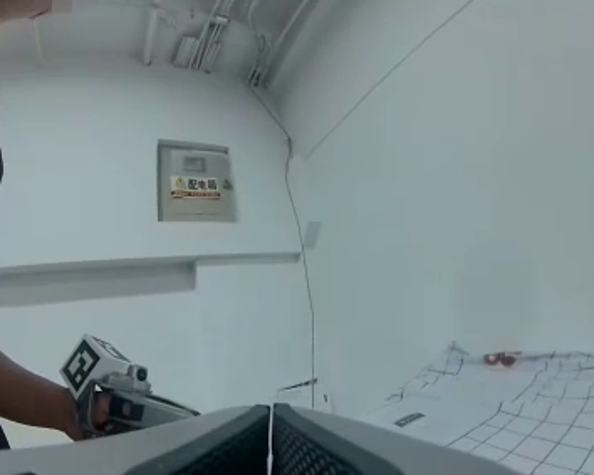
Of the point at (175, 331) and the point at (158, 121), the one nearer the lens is the point at (175, 331).
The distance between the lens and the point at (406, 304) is 1.12 m.
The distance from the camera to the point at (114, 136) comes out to 1.26 m.
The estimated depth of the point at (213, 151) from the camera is 1.61 m.
